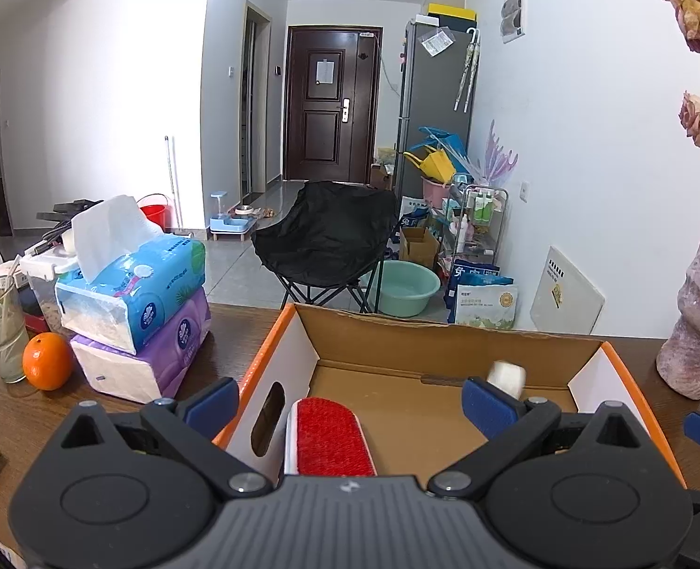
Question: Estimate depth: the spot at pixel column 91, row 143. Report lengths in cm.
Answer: roughly 220.5 cm

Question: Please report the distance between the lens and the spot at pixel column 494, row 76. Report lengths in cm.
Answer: roughly 191.1 cm

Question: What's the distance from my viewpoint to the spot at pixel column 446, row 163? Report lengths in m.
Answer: roughly 2.292 m

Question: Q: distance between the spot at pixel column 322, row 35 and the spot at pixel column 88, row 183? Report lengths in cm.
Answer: roughly 322.0 cm

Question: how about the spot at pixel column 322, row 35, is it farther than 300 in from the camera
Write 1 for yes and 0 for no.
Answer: 0

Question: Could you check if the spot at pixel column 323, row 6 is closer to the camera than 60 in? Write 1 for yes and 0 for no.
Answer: 0

